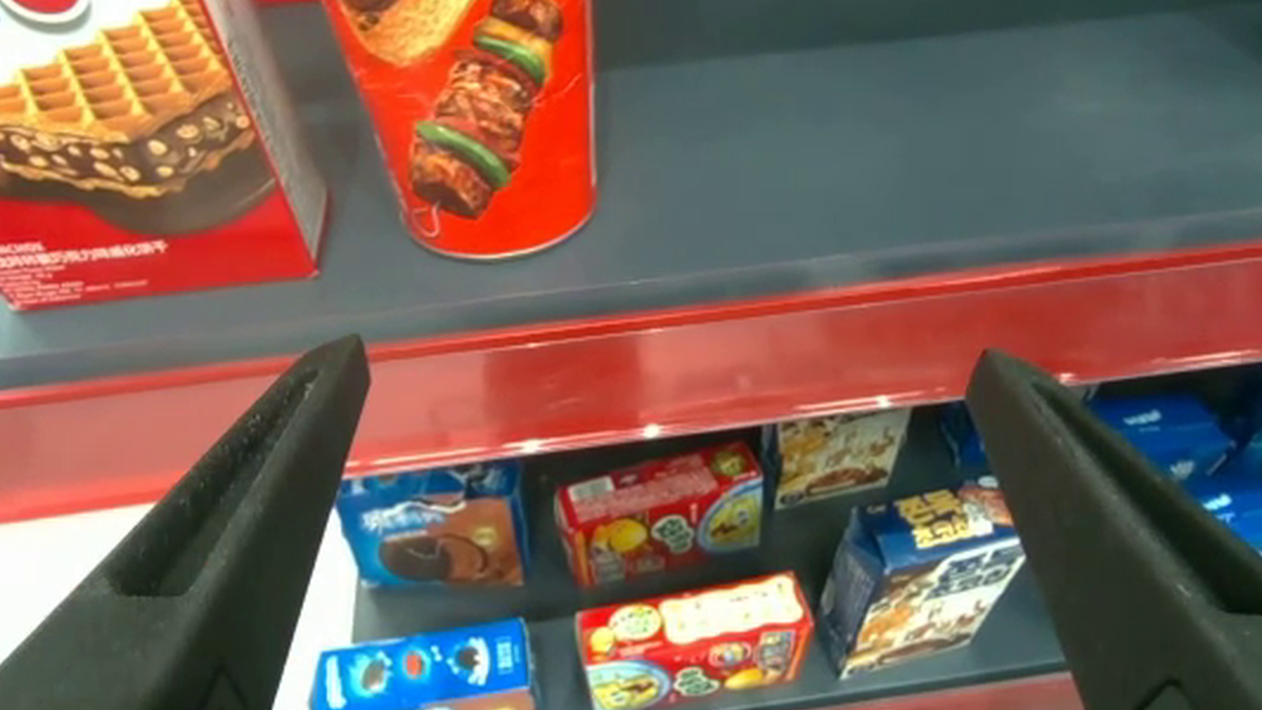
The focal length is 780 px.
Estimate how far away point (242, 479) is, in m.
0.093
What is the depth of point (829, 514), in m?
0.589
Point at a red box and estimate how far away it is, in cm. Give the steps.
Pixel: (687, 644)
Endpoints: (585, 665), (811, 621)
Apparent size = √((811 − 585)² + (665 − 621)²) = 230 px
Real size ≈ 13.8 cm
Depth = focal length × real size / apparent size = 780 × 13.8 / 230 = 46.8 cm
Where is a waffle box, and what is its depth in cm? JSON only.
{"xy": [72, 112], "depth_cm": 17.9}
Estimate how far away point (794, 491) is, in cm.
58.1
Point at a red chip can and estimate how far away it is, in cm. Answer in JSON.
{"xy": [467, 48], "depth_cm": 18.0}
